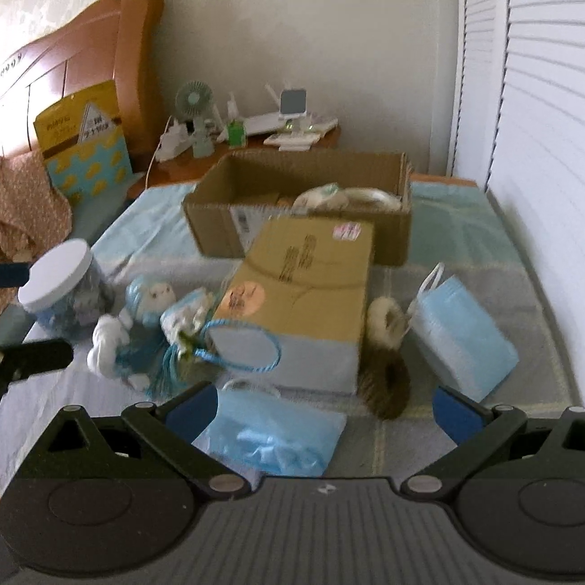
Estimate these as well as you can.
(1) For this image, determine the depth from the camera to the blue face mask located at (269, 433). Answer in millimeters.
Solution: Its depth is about 178 mm.
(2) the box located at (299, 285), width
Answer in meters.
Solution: I'd say 0.093 m.
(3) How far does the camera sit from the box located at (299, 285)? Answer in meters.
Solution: Roughly 0.221 m.
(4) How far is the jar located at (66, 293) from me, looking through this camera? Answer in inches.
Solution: Looks like 9.7 in.
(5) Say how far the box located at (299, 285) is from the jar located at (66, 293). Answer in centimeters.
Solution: Around 23.0 cm.
